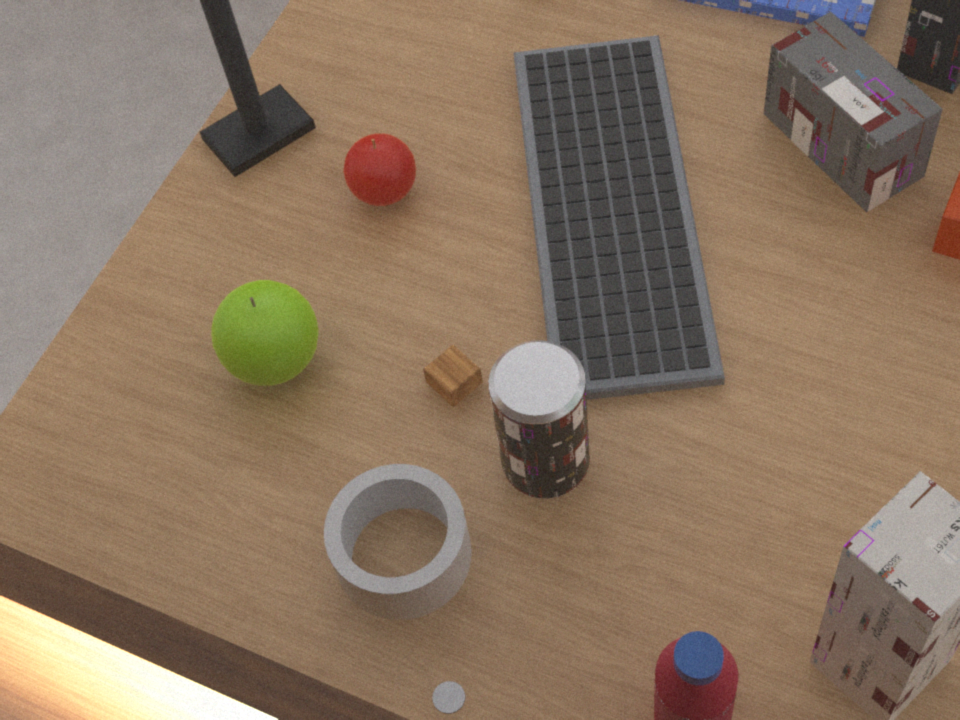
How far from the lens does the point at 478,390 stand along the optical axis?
112.3cm

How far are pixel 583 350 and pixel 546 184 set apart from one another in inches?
6.47

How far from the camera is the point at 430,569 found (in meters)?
0.995

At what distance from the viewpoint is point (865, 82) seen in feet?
3.743

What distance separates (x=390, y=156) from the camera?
46.70 inches

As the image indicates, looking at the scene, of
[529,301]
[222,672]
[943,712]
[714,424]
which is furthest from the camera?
[529,301]

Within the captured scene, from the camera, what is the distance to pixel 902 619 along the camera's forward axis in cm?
82.6

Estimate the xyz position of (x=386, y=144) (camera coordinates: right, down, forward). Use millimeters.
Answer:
(-77, -177, 1191)

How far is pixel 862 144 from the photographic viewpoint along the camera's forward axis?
3.704 ft

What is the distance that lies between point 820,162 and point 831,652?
1.446 ft

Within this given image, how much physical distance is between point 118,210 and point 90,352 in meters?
1.158

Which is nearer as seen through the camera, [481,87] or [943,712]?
[943,712]

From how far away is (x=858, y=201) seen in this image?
3.869ft

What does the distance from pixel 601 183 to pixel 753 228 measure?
0.130 meters

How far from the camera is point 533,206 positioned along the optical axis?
1.196m

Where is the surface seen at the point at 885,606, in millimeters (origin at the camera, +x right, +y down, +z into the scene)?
(233, 142, 833)

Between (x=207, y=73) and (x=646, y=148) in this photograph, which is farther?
(x=207, y=73)

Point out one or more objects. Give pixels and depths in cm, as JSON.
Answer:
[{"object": "box", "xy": [894, 602], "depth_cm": 82.0}, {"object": "bottle", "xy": [695, 679], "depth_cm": 87.3}]
